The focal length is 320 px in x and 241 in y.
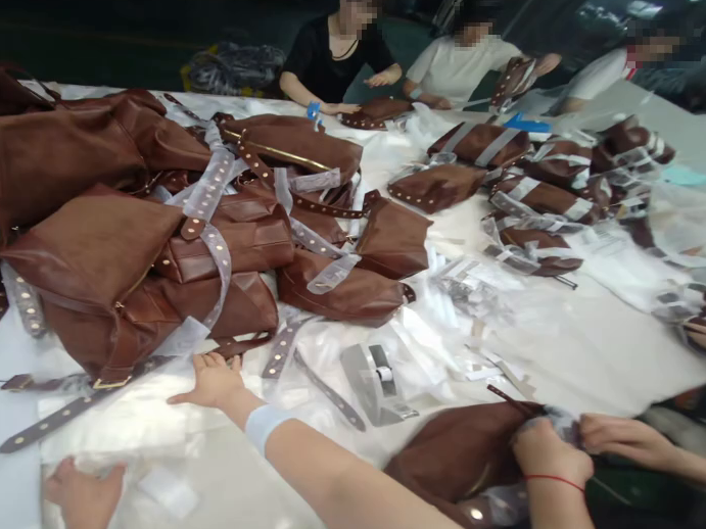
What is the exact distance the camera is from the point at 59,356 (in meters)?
0.482

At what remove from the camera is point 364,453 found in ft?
1.869

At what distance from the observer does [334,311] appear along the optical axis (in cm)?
72.9

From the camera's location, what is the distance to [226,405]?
39.8 cm

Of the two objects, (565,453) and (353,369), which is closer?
(565,453)

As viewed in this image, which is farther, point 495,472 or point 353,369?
point 353,369

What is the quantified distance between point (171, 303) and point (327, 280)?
0.323 m

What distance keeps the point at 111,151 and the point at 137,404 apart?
0.628 metres

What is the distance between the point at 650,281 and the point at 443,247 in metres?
0.853

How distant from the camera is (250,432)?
350 mm

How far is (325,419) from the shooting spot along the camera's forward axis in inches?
23.17

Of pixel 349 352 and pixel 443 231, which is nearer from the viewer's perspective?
pixel 349 352

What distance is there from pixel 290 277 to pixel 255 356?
0.804 feet

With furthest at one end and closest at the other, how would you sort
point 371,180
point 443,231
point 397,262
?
point 371,180
point 443,231
point 397,262

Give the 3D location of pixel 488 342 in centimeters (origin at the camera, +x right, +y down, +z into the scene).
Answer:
(35.0, 28.6, 94.2)

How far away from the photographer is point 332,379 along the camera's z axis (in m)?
0.660

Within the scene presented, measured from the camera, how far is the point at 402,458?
1.827 ft

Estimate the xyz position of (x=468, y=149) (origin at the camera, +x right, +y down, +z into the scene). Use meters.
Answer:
(0.429, -0.595, 1.577)

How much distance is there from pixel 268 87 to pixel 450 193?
1.891m

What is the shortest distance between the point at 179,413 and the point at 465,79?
8.490 ft

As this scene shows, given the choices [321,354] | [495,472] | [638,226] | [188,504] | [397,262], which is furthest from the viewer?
[638,226]

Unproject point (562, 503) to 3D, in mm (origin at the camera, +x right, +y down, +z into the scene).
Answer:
(238, 368, 386)

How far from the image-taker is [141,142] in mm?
716
